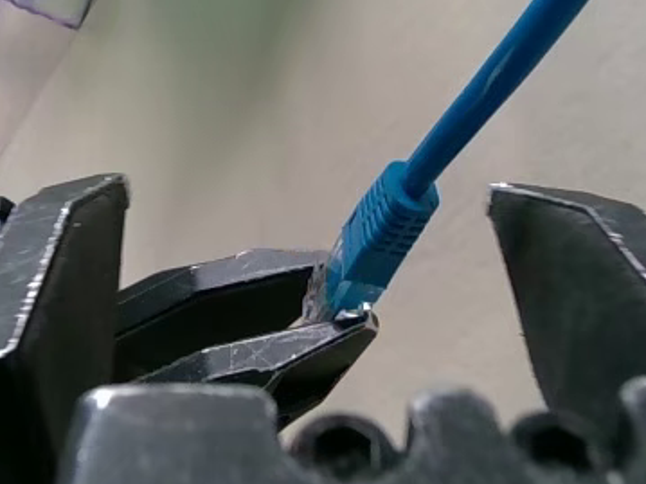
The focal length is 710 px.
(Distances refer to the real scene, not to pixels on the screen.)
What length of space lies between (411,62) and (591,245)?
0.333ft

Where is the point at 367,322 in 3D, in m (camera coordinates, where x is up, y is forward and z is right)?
(-0.013, 0.117, 0.007)

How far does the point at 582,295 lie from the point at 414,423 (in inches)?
1.33

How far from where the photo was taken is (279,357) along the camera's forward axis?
11.2 centimetres

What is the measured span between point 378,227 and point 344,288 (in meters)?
0.015

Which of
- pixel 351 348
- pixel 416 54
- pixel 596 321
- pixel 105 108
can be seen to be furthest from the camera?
pixel 105 108

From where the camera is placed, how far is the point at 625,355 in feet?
0.244

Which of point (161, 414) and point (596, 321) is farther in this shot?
point (596, 321)

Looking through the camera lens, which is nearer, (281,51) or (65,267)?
(65,267)

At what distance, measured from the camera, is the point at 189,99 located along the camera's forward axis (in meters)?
0.261

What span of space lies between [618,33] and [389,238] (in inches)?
2.53

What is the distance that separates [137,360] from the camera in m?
0.136

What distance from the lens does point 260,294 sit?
5.37 inches

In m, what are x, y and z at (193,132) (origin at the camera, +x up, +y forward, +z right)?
(0.040, 0.257, -0.048)

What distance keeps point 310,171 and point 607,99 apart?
8.9 cm

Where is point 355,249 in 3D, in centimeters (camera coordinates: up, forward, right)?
(-0.1, 10.6, 0.5)

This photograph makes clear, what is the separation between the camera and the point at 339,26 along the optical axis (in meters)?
0.196

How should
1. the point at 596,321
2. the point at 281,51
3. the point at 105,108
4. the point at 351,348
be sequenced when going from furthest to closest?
the point at 105,108 > the point at 281,51 > the point at 351,348 > the point at 596,321

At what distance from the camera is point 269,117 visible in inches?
8.66

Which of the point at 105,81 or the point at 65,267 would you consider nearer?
the point at 65,267

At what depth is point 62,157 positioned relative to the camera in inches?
14.78

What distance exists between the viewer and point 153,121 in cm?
28.5

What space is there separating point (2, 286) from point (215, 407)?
2.5 centimetres
